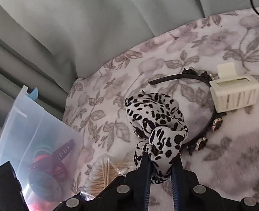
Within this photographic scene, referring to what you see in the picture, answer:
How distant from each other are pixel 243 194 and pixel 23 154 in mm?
306

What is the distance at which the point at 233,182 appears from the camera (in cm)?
12.1

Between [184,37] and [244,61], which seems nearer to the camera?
[244,61]

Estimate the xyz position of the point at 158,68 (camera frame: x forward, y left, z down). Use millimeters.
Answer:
(288, -51, -66)

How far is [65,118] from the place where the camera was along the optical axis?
1.526 ft

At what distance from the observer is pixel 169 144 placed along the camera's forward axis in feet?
0.325

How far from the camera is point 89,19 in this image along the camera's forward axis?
1.033 ft

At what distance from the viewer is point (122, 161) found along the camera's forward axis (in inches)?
8.88

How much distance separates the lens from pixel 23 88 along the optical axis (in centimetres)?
24.3

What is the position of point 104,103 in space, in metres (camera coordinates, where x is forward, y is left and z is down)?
(0.354, 0.055, -0.004)

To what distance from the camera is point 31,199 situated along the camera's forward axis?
213mm

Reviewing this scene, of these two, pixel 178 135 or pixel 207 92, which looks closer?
pixel 178 135

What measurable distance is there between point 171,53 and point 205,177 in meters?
0.226

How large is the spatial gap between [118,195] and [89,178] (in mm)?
173

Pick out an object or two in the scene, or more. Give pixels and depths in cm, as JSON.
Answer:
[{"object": "container", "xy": [21, 123], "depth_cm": 23.2}, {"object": "scrunchie", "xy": [156, 123], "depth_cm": 11.7}]

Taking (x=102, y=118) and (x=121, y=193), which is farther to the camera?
(x=102, y=118)

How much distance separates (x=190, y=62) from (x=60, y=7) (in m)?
0.285

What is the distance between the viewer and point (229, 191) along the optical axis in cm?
11.8
